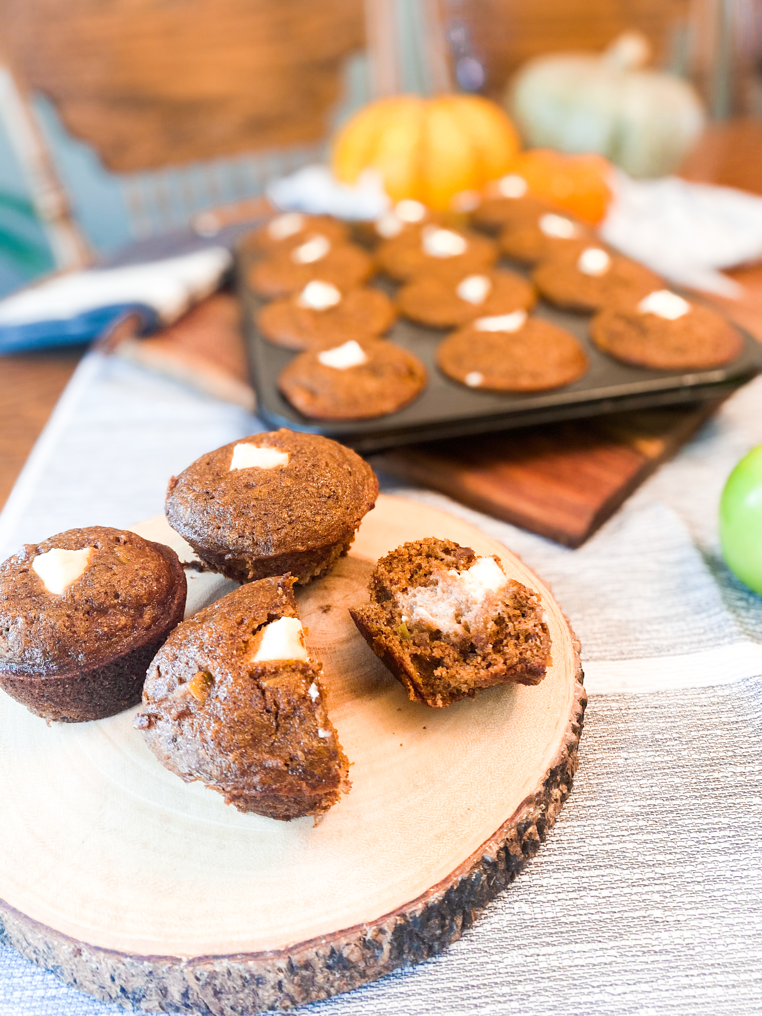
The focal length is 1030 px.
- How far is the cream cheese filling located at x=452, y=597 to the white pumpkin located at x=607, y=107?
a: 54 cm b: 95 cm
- a
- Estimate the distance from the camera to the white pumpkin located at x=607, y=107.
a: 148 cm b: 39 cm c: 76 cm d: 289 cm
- c
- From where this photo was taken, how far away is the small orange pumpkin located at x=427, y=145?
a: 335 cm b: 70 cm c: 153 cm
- b
